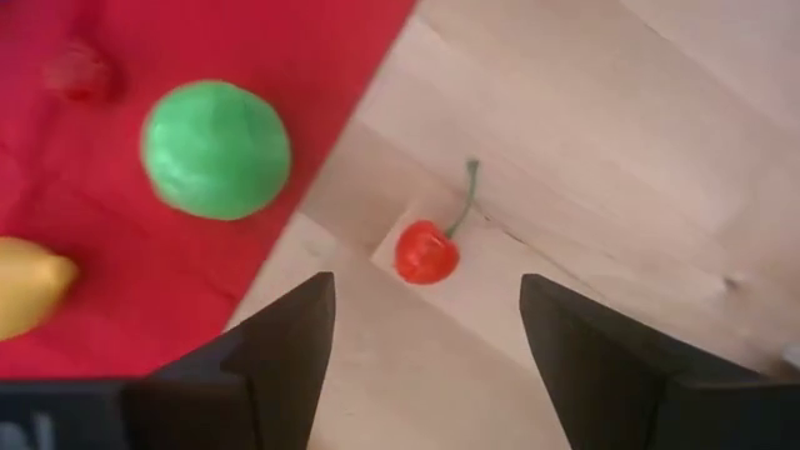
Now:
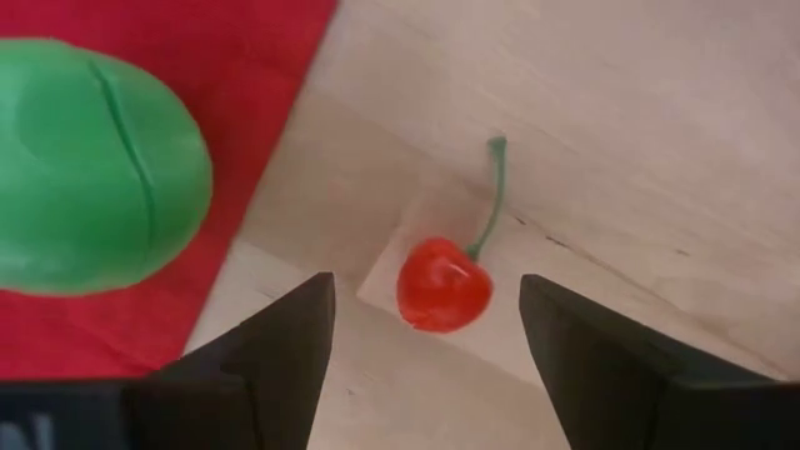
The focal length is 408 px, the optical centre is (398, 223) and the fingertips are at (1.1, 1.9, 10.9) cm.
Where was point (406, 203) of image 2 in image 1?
[408, 198]
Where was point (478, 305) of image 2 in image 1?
[447, 268]
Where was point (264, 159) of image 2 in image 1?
[321, 160]
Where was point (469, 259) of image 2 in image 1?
[445, 236]
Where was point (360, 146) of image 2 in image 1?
[382, 157]
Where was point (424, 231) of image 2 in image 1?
[418, 216]
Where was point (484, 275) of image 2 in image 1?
[454, 248]
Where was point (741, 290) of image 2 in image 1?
[658, 291]
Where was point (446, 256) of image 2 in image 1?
[430, 232]
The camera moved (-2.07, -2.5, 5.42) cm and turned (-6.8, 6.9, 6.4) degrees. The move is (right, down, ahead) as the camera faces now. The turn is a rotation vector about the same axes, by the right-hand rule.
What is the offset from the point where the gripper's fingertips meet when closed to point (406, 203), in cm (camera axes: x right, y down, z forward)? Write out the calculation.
Same point in image 1: (408, 198)
Lens distortion: small
Corrected for the turn = (408, 198) rotated by (6.8, -6.9, -6.4) degrees = (353, 150)
Disparity in x = 353 - 406 = -53 px
Pixels from centre = 353 - 398 = -45 px
Depth = (focal length × move right - pixels from centre × move ahead) / disparity = (408 × (-2.07) - (-45) × 5.42) / (-53) = (-844.56 - (-243.9)) / (-53) = -600.66 / (-53) = 11.3 cm
Right of the camera = (x - centre x) × depth / focal length = (406 - 398) × 11.3 / 408 = 0.2 cm
Down from the camera = (y - centre y) × depth / focal length = (203 - 223) × 11.3 / 408 = -0.6 cm
From the fingertips = (right, down, depth) - fingertips = (0.2, -0.6, 11.3) - (1.1, 1.9, 10.9) = (-0.9, -2.5, 0.4) cm
Would the fingertips close on that exact spot? no
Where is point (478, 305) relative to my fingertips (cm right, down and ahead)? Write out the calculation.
Same point in image 1: (447, 268)
Lens distortion: small
Corrected for the turn = (447, 268) rotated by (6.8, -6.9, -6.4) degrees = (399, 216)
Disparity in y = 216 - 305 = -89 px
Pixels from centre = 216 - 223 = -7 px
Depth = (focal length × move down - pixels from centre × move ahead) / disparity = (408 × (-2.5) - (-7) × 5.42) / (-89) = (-1020 - (-37.94)) / (-89) = -982.06 / (-89) = 11.0 cm
Right of the camera = (x - centre x) × depth / focal length = (478 - 398) × 11.0 / 408 = 2.2 cm
Down from the camera = (y - centre y) × depth / focal length = (305 - 223) × 11.0 / 408 = 2.2 cm
From the fingertips = (right, down, depth) - fingertips = (2.2, 2.2, 11.0) - (1.1, 1.9, 10.9) = (1.1, 0.3, 0.1) cm
Would the fingertips close on that exact spot? yes
